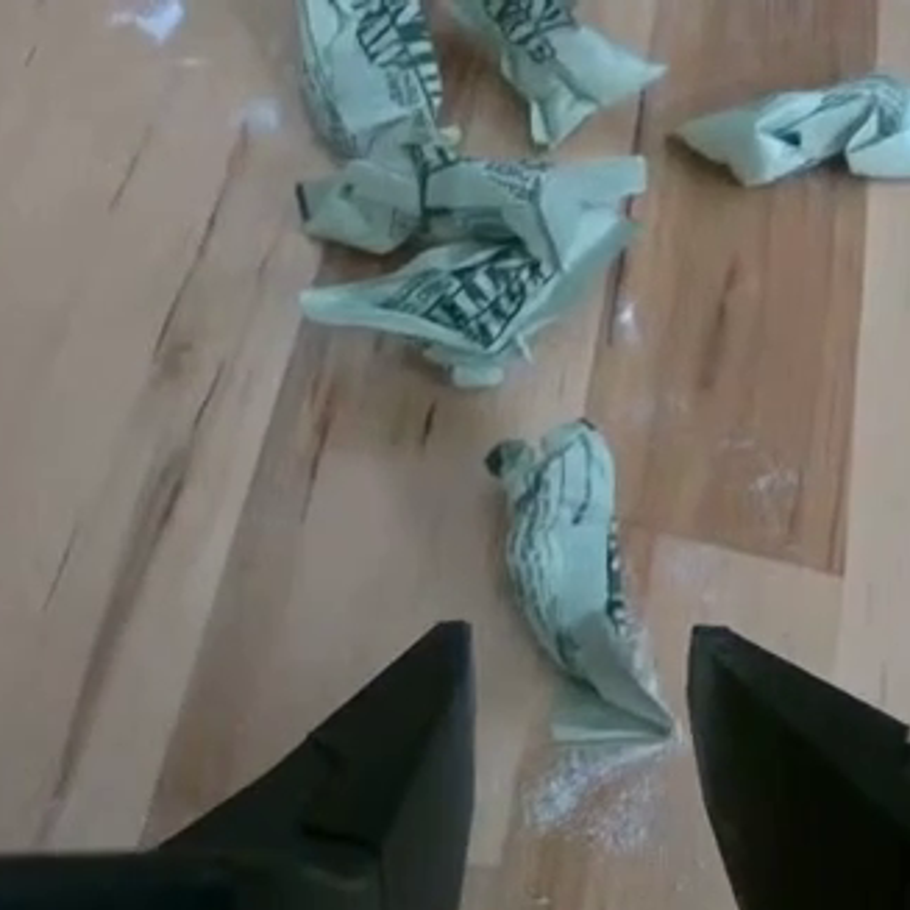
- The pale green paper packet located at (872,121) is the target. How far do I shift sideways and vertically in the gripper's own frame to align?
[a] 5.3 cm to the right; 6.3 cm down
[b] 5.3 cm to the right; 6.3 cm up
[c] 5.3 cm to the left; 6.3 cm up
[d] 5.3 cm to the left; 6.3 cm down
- [b]
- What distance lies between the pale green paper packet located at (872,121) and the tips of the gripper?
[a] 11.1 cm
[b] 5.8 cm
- [a]
